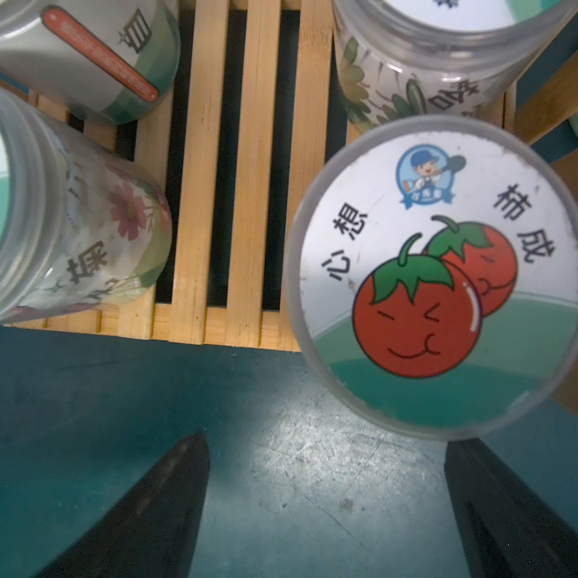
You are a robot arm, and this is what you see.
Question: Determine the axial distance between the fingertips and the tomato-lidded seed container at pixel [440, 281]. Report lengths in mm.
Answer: 15

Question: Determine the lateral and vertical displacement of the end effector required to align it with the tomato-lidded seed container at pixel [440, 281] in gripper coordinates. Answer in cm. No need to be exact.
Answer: right by 3 / up by 5

